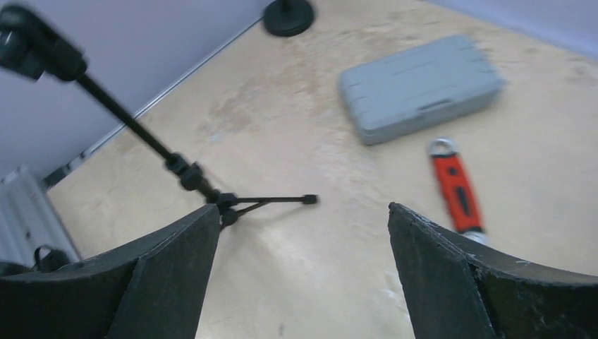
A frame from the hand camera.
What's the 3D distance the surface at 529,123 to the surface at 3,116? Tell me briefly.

Roughly 30.2 inches in a straight line.

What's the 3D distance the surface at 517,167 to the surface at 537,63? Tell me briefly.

Roughly 7.5 inches in a straight line.

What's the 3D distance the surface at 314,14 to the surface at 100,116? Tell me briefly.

Roughly 17.4 inches in a straight line.

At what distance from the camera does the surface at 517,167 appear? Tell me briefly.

15.0 inches or so.

